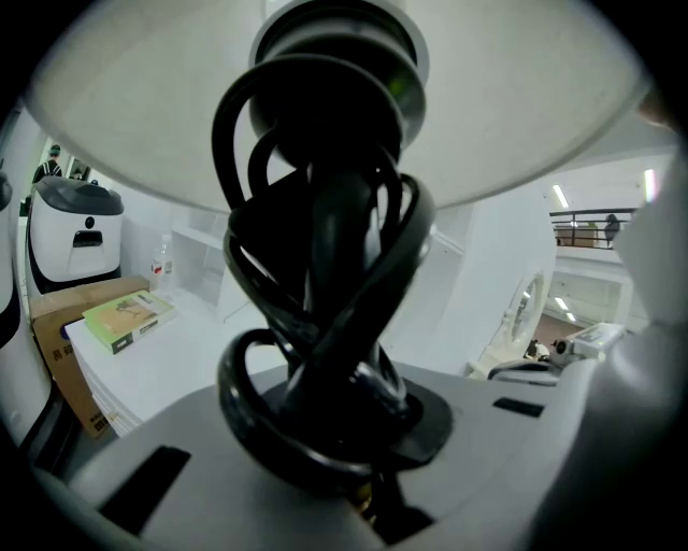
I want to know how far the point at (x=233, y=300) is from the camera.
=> 51.3 centimeters
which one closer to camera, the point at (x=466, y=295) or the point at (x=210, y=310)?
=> the point at (x=210, y=310)
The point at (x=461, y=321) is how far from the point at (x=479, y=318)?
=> 18.0 centimeters
